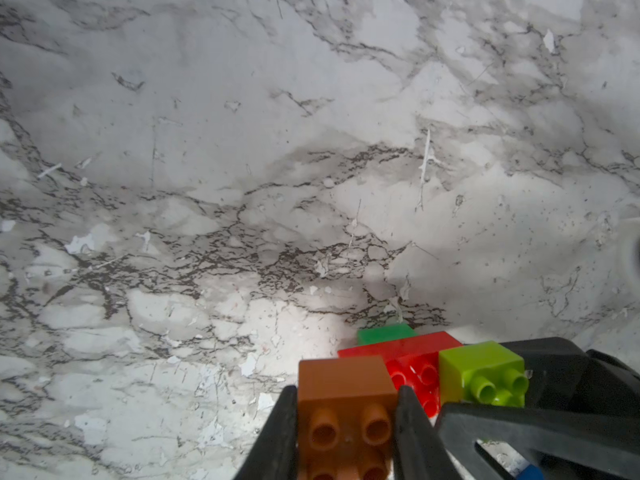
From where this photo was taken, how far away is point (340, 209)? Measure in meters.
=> 0.16 m.
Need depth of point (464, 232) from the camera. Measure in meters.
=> 0.17 m.
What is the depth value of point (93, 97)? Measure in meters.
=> 0.15 m.
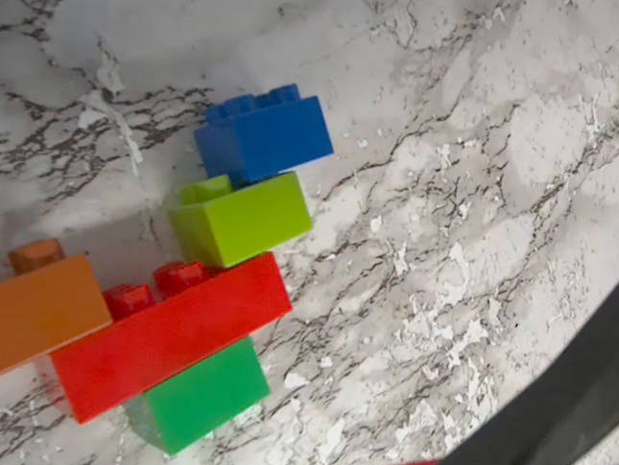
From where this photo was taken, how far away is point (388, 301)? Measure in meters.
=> 0.28 m.
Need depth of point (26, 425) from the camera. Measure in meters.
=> 0.22 m.
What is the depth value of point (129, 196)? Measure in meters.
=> 0.23 m.
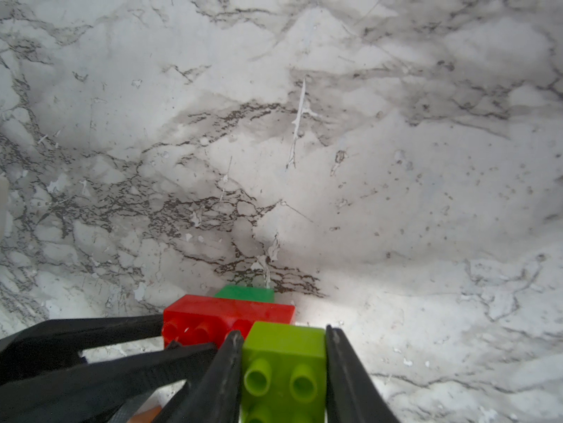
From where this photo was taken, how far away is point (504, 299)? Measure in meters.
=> 0.12 m.
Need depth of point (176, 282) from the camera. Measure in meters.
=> 0.16 m.
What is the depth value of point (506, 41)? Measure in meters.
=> 0.11 m.
